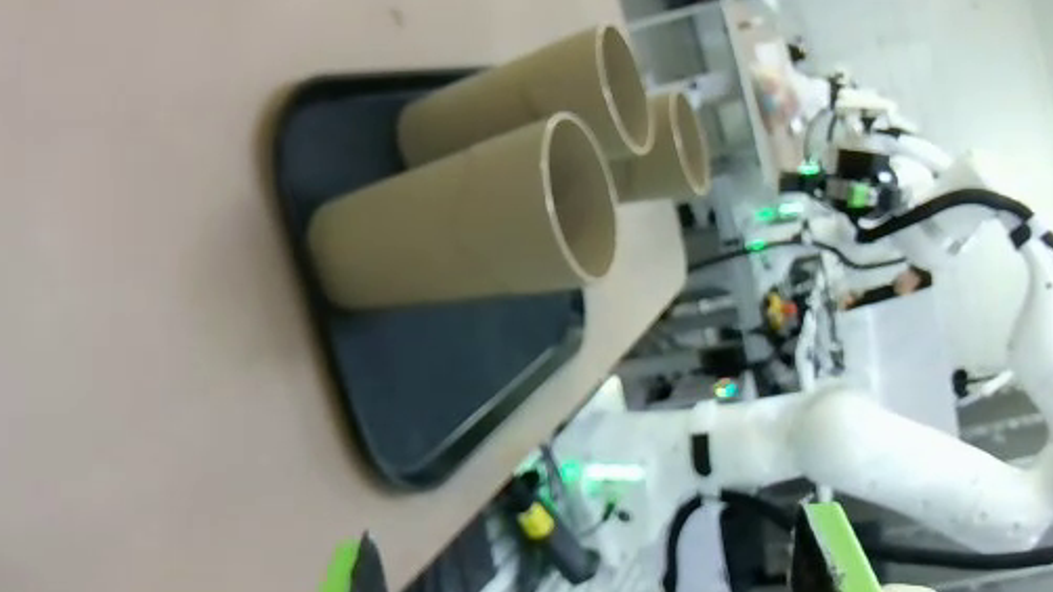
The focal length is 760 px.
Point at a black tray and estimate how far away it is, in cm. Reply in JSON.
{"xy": [428, 376], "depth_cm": 50.0}
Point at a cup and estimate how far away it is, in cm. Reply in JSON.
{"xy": [512, 215], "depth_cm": 34.4}
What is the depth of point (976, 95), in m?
4.414
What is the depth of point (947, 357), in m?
2.270
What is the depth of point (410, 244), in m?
0.378
